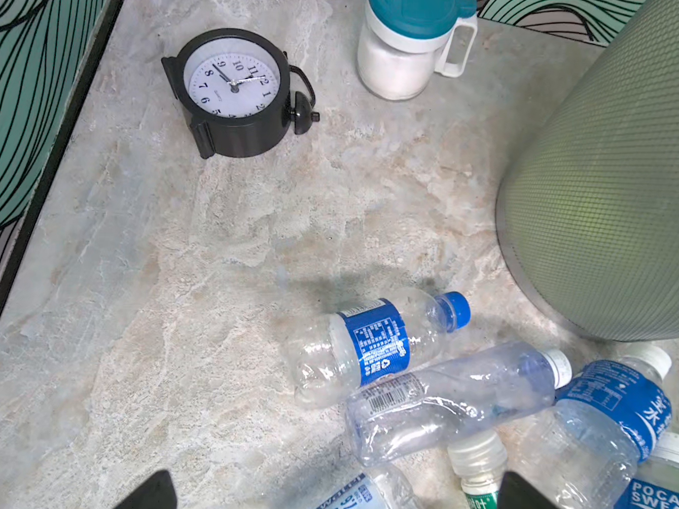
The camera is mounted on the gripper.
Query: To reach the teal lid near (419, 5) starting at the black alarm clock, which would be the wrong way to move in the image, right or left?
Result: left
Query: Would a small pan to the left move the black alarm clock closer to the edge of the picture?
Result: no
